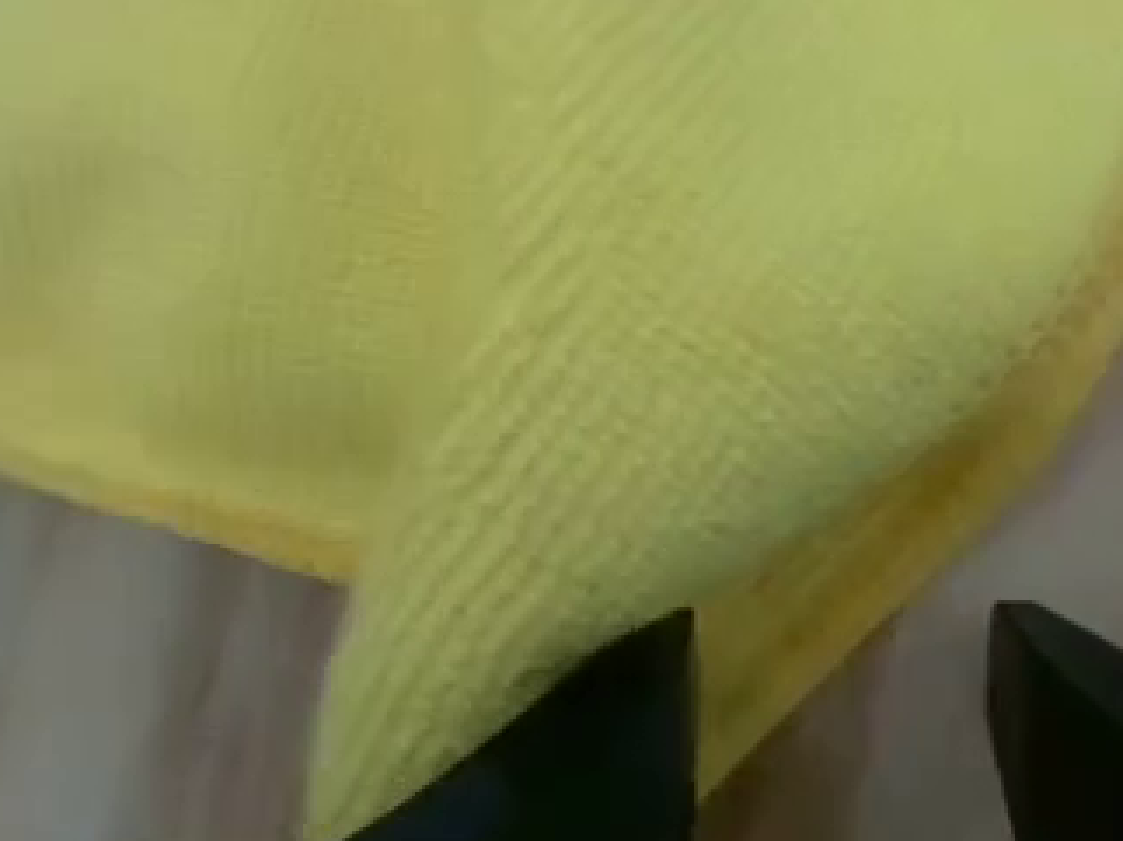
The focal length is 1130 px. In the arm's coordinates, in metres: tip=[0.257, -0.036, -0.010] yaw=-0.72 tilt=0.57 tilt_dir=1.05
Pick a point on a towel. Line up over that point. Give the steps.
Towel: pixel (353, 256)
Where the gripper would land: (836, 656)
Error right in the picture ~ -0.051 m
Error up in the picture ~ 0.043 m
Picture right, in the arm's axes = (cos(yaw), sin(yaw)) = (cos(-0.72), sin(-0.72)) = (0.752, -0.659)
Picture up, in the arm's axes = (-sin(yaw), cos(yaw)) = (0.659, 0.752)
Move = error right * picture right + error up * picture up = -0.051 * (0.752, -0.659) + 0.043 * (0.659, 0.752) = (-0.010, 0.066) m
Goal = tip + move = (0.257, -0.036) + (-0.010, 0.066) = (0.247, 0.030) m
Distance to move = sqrt((-0.010)**2 + 0.066**2) = 0.067 m
Lined up already (within 0.02 m)? 0.067 >= 0.02, so no
